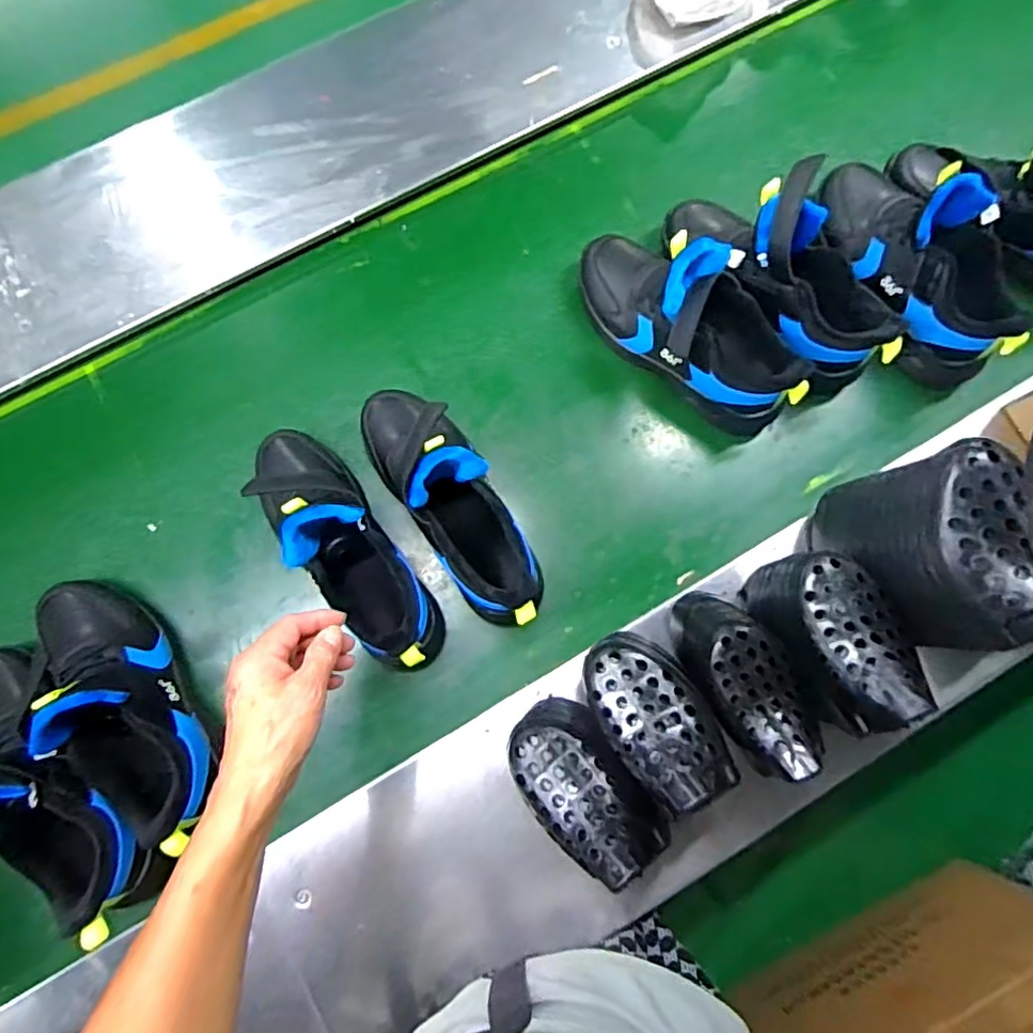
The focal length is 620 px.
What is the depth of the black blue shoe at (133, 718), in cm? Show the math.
Opposite edges: (140, 598), (140, 847)
Real span across the line of sight ≈ 23.1 cm
Apparent span = 847 - 598 = 249 px
Depth = focal length × real span / apparent span = 620 × 23.1 / 249 = 57.5 cm
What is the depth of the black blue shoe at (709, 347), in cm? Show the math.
Opposite edges: (600, 236), (772, 421)
Real span across the line of sight ≈ 27.1 cm
Apparent span = √((772 - 600)² + (421 - 236)²) = 253 px
Depth = focal length × real span / apparent span = 620 × 27.1 / 253 = 66.4 cm
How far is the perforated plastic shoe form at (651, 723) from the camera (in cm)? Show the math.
Opposite edges: (601, 640), (711, 802)
Real span across the line of sight ≈ 15.2 cm
Apparent span = √((711 - 601)² + (802 - 640)²) = 196 px
Depth = focal length × real span / apparent span = 620 × 15.2 / 196 = 48.1 cm
